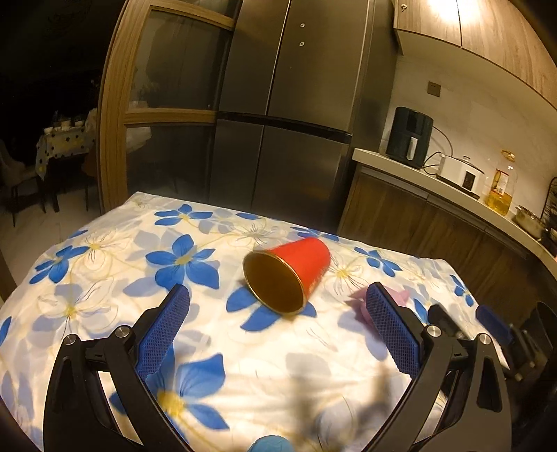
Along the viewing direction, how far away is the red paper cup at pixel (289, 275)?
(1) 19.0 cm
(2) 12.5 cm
1
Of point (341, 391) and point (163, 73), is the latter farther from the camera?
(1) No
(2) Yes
2
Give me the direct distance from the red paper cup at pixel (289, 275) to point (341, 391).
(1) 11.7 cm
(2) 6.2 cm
1
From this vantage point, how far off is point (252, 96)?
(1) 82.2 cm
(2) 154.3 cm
1
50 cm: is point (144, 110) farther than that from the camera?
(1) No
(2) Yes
2
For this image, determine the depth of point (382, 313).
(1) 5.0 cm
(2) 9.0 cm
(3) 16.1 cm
2
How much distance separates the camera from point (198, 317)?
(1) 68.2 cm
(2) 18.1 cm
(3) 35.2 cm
2
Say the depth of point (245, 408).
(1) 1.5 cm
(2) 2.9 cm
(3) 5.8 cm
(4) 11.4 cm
4
